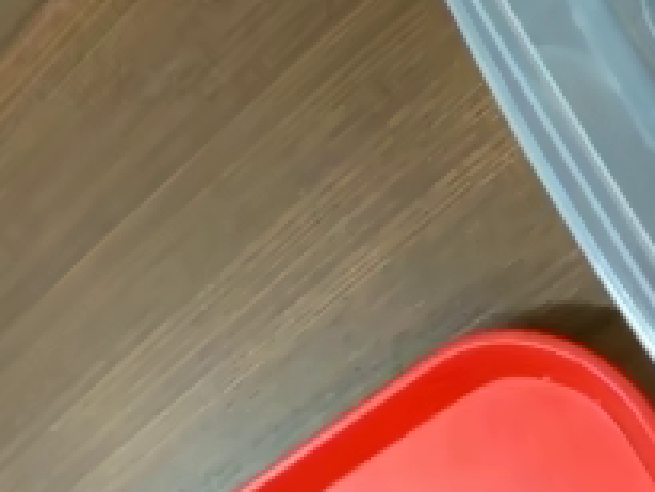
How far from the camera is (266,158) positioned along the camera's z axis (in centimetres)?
35.9

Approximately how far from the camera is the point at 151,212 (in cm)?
38.7

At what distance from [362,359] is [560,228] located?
79 mm

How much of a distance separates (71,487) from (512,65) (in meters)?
0.278

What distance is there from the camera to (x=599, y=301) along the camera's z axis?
0.292 metres

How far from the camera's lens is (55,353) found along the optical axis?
1.354 ft

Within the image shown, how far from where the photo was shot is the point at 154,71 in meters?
0.388

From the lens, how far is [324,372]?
344mm

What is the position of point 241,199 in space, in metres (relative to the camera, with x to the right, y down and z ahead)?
(-0.029, -0.016, 0.365)

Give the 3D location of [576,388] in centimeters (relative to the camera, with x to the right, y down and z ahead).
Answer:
(7.2, 4.1, 29.2)

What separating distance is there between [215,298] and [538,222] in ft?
0.406

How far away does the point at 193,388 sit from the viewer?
14.73 inches

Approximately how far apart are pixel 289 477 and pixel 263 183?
0.326 feet

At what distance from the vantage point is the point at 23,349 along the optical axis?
1.387ft

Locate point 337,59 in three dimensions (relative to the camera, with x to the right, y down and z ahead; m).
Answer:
(0.004, -0.061, 0.345)

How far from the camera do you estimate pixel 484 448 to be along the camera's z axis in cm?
30.9

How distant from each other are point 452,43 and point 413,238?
6.2cm
